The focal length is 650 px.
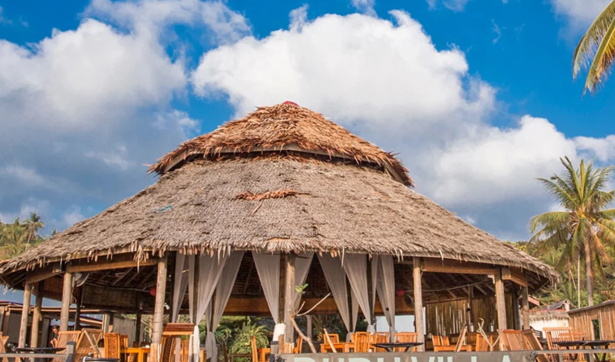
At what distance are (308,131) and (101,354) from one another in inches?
274

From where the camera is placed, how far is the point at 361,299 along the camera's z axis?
12410 millimetres

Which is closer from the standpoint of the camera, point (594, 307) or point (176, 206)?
point (176, 206)

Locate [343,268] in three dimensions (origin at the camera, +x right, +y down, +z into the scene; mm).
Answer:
(680, 1652, 12176)

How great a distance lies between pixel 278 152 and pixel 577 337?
869cm

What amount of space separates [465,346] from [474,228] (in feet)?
11.3

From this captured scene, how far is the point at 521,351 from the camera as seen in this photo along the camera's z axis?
293 inches

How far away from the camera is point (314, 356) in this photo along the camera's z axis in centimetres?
743

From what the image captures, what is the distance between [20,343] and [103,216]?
2.81 metres

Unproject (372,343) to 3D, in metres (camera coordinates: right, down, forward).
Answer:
(1.06, 2.64, 10.44)

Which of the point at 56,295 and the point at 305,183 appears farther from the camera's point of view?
the point at 56,295

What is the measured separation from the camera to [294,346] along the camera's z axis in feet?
39.5

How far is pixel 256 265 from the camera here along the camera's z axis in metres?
12.0

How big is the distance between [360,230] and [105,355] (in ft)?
14.8

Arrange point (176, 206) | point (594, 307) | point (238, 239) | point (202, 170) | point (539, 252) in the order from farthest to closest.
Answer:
point (539, 252) > point (594, 307) > point (202, 170) > point (176, 206) > point (238, 239)

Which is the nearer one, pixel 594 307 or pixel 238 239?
pixel 238 239

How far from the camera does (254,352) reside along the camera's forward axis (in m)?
11.1

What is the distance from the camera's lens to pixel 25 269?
13.2 metres

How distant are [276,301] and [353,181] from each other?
353 cm

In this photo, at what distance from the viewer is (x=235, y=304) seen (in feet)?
57.8

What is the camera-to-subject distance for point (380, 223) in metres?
11.8

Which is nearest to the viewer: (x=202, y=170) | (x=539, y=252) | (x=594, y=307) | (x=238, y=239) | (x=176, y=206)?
(x=238, y=239)

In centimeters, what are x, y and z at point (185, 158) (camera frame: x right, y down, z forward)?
(-286, -54, 1579)
